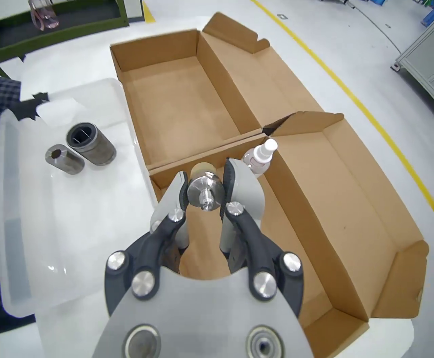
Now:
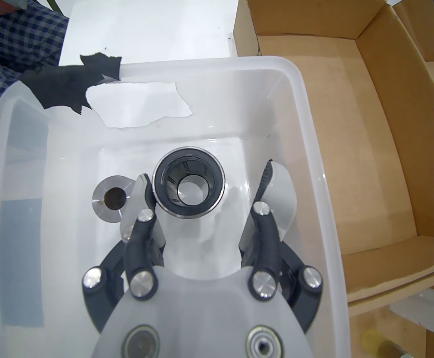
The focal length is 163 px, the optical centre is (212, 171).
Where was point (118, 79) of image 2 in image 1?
[48, 100]
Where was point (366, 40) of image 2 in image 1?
[199, 54]
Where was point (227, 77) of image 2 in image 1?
[92, 90]
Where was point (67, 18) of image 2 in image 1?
[19, 81]
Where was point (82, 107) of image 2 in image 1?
[35, 116]
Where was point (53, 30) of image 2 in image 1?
[10, 91]
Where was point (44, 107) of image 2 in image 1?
[18, 120]
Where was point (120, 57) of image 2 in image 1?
[47, 92]
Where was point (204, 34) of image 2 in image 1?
[104, 74]
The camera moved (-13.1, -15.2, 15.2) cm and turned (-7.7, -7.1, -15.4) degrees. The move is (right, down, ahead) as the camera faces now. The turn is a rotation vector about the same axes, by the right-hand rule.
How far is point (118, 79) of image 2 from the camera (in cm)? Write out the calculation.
Same point in image 1: (48, 100)
Lens distortion: too large to triangulate
Estimated depth ≈ 10.1 cm
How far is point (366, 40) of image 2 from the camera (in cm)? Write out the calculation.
Same point in image 1: (199, 54)
Lens distortion: too large to triangulate
Estimated depth ≈ 21.8 cm
